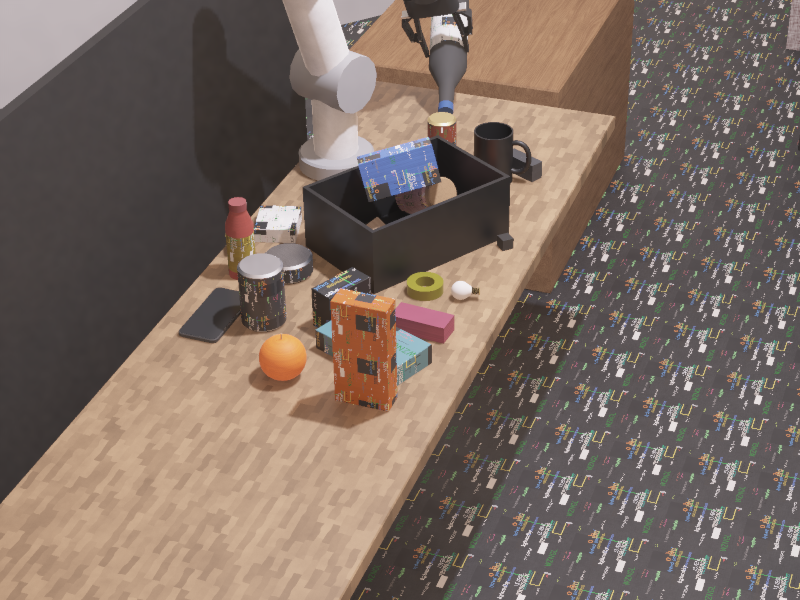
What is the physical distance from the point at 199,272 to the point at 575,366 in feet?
3.127

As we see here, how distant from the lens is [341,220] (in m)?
2.769

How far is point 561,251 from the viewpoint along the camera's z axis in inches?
156.70

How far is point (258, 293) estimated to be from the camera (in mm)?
2634

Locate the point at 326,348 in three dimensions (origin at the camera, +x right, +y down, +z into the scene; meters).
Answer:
(-0.117, 0.077, 2.619)

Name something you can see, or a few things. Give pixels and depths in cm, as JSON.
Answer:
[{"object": "block", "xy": [424, 322], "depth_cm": 264.3}, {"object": "bulb", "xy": [463, 290], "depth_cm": 273.0}]

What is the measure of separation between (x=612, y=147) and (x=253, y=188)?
4.279 feet

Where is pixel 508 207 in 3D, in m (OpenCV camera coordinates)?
(0.190, -0.162, 2.887)

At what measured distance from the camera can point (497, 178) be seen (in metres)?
2.875

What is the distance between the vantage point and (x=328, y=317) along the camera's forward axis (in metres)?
2.650

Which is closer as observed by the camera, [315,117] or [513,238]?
[513,238]

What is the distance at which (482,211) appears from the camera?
284.9 centimetres

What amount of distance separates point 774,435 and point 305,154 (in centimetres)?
118.1

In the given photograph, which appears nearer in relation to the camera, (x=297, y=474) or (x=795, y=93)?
(x=297, y=474)

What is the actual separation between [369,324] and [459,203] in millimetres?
458

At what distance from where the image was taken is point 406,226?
108.14 inches

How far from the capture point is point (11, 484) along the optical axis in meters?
2.665

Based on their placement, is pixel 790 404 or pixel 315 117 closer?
pixel 315 117
